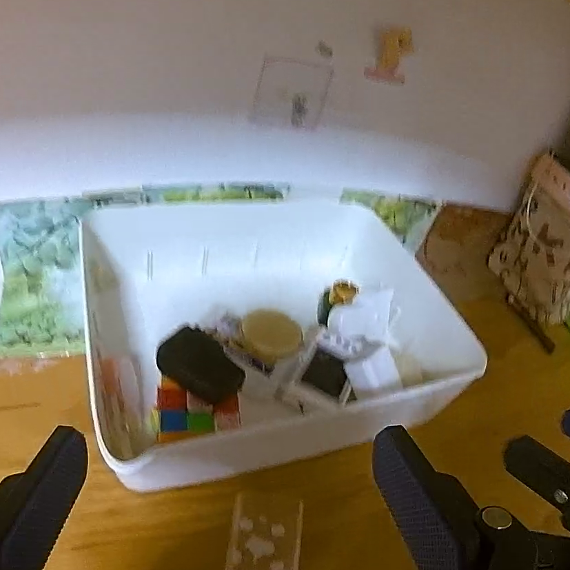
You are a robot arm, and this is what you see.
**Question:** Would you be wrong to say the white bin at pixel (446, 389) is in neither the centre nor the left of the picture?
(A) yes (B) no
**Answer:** B

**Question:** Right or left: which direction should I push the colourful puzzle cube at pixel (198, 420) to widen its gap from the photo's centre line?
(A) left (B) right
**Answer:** A

